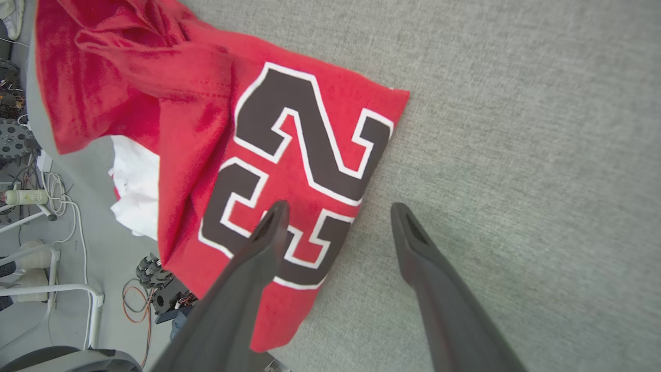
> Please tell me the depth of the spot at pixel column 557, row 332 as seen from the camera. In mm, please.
101 millimeters.
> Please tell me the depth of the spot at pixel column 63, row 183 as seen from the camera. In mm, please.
1266 millimeters.
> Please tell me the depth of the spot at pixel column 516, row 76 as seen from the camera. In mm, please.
101 millimeters.
